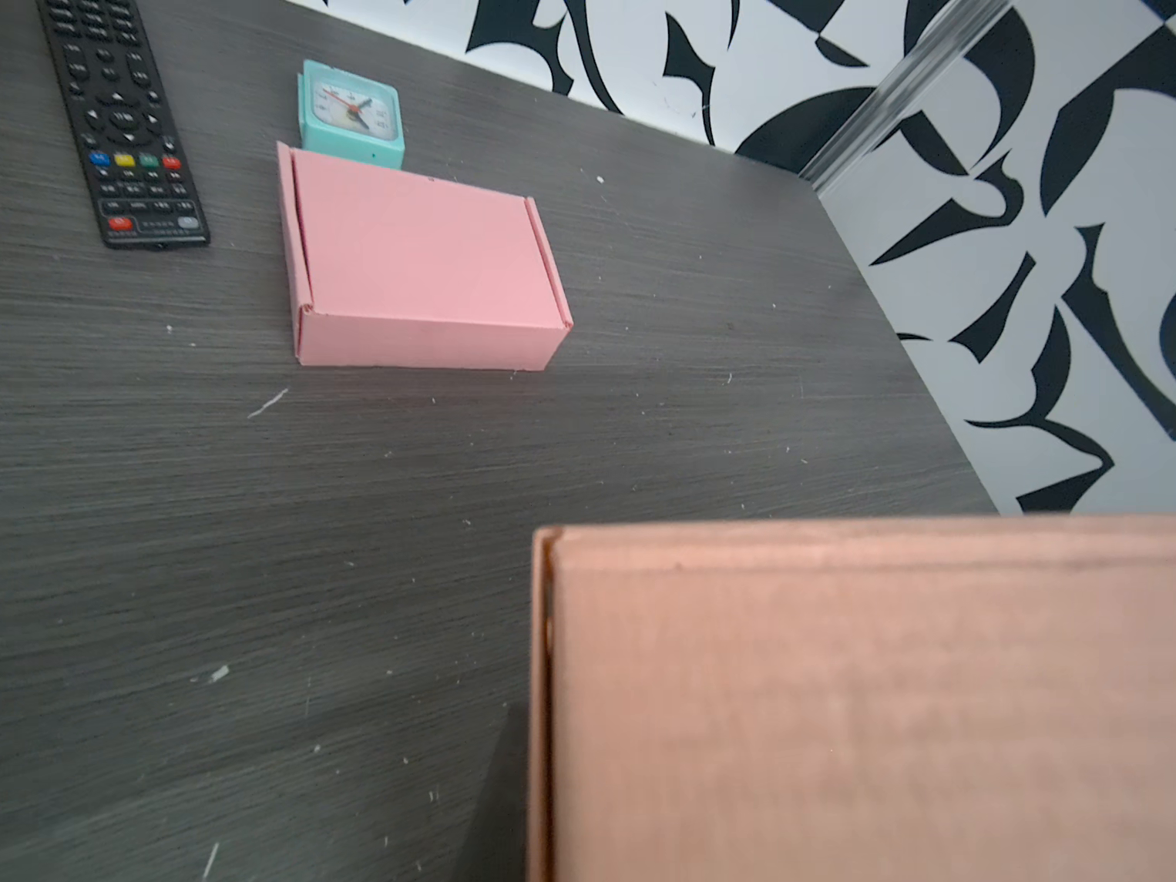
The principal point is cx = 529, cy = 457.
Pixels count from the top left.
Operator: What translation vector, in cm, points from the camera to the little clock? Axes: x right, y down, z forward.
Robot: (-13.0, -20.1, 33.2)
